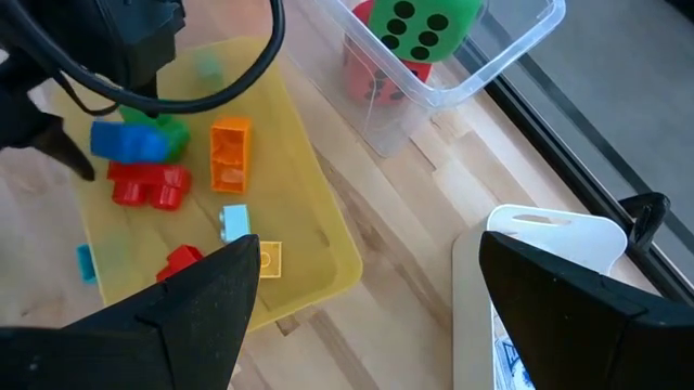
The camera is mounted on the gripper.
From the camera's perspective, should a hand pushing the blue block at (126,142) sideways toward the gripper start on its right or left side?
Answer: left
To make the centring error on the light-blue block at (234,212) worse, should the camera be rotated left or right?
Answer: right
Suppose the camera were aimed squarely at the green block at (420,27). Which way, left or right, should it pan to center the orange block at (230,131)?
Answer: left
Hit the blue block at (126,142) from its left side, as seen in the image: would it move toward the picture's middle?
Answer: yes
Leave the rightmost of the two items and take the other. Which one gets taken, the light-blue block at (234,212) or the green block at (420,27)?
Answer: the light-blue block
